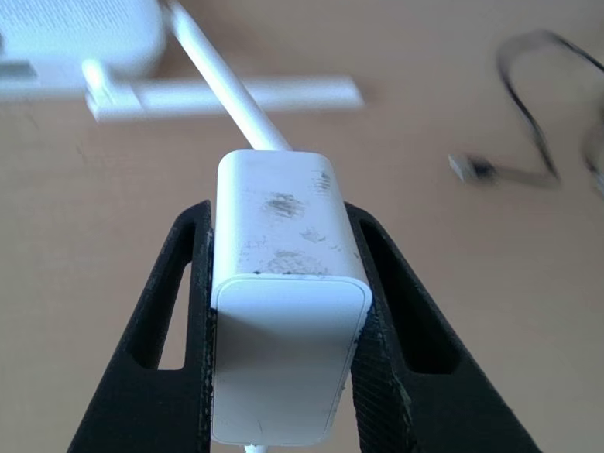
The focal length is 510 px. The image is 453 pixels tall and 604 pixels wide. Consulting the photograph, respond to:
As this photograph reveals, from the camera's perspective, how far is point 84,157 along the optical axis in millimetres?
271

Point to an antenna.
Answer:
[231,95]

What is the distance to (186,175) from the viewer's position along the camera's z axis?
294 mm

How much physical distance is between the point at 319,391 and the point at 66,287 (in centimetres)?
18.4

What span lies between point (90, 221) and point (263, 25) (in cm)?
20.5

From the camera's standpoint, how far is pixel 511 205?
0.410m

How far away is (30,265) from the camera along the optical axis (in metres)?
0.237

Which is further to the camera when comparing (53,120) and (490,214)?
(490,214)

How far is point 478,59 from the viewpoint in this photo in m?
0.470

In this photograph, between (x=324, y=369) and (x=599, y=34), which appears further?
(x=599, y=34)

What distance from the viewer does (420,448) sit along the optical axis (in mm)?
68

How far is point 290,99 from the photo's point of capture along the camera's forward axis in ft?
1.127

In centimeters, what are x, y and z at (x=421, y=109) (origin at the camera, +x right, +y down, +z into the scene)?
(9.1, -9.1, 41.1)

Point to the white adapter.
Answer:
[285, 265]

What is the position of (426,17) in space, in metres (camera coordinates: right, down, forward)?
(0.106, -0.183, 0.462)

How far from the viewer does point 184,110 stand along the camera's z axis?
1.013 ft

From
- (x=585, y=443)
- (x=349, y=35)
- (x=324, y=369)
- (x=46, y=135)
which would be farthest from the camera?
(x=349, y=35)

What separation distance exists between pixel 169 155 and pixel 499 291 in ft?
0.800

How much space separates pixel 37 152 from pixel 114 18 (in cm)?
8.7
